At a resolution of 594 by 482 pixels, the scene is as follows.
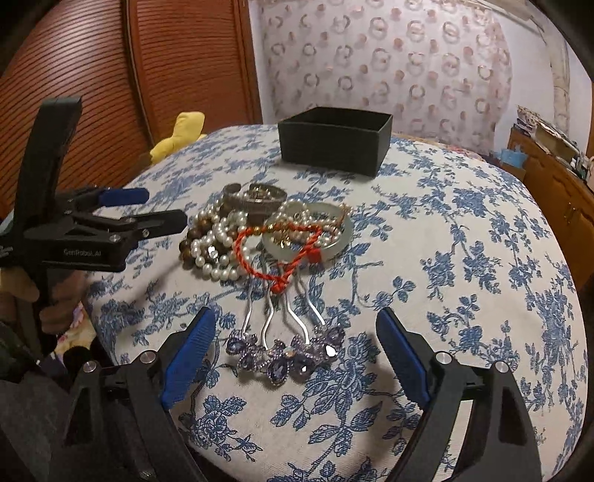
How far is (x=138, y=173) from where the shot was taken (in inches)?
21.08

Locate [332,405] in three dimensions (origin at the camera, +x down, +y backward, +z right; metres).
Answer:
(0.079, -0.096, 0.018)

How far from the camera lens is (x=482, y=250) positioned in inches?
6.12

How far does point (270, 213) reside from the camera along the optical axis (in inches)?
7.63

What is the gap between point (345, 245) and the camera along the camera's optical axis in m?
0.166

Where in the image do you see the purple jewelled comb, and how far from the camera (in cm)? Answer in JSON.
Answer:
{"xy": [286, 356], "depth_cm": 10.7}

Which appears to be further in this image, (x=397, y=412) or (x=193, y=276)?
(x=193, y=276)

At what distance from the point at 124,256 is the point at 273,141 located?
0.336 metres

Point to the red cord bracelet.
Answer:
(282,252)

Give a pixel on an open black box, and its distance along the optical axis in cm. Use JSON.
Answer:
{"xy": [334, 143], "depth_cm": 24.1}

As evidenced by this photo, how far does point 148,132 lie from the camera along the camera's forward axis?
27.58 inches

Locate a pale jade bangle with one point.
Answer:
(342, 237)

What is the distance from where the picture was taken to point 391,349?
3.53 inches

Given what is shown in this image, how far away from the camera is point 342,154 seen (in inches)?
9.73

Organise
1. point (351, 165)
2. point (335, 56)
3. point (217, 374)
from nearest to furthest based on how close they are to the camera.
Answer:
point (217, 374) → point (351, 165) → point (335, 56)

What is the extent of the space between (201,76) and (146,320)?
117.3cm

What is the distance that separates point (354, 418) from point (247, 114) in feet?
4.944

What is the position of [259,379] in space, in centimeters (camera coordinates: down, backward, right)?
(7.0, -10.9, -2.0)

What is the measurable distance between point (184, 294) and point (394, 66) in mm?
2182

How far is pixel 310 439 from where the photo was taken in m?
0.084
